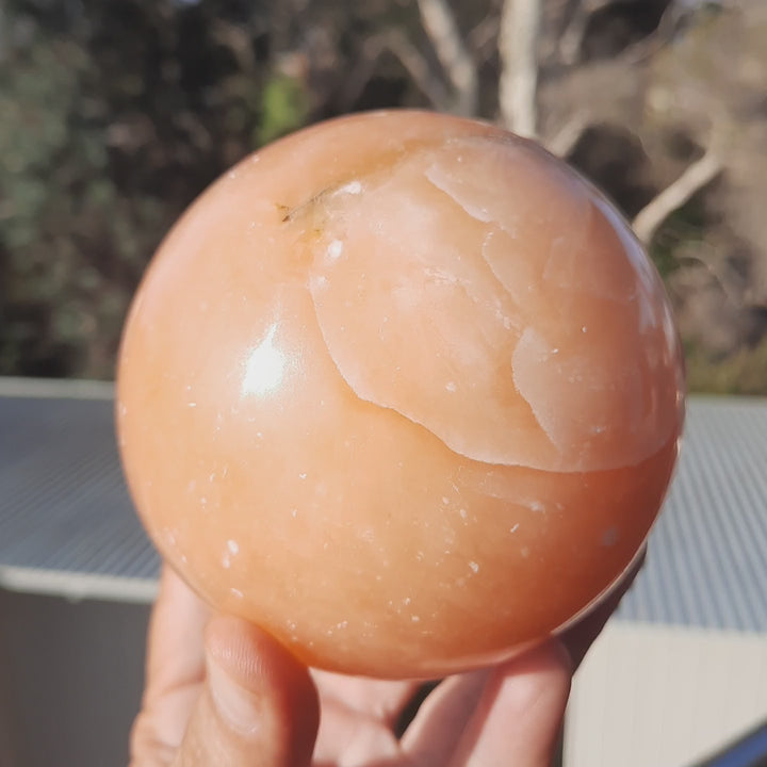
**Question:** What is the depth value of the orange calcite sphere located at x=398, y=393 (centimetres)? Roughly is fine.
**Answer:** Around 20 cm

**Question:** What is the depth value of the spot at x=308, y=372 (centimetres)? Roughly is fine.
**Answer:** Around 20 cm

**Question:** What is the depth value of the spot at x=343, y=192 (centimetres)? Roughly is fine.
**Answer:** Around 21 cm

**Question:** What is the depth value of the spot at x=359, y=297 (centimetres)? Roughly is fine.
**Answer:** Around 20 cm

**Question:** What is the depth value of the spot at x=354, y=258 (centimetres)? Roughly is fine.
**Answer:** Around 20 cm

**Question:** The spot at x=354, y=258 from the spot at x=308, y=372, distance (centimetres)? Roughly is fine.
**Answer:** Around 2 cm

